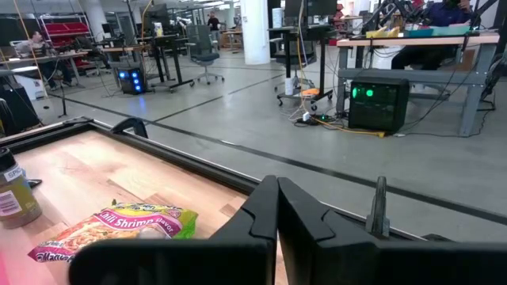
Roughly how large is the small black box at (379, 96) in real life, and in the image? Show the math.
Real span ≈ 50.9 cm
Endpoints: (377, 129), (381, 78)
Span in pixels = √((381 - 377)² + (129 - 78)²) = 51 px
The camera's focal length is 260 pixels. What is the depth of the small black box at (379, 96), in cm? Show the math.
Depth = focal length · real span / span in pixels = 260 · 50.9 / 51 = 259.5 cm
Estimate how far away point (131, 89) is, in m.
5.054
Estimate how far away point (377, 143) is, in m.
2.439
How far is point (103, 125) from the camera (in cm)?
69.2
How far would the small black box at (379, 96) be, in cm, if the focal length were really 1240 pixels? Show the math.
Depth = focal length · real span / span in pixels = 1240 · 50.9 / 51 = 1237.6 cm
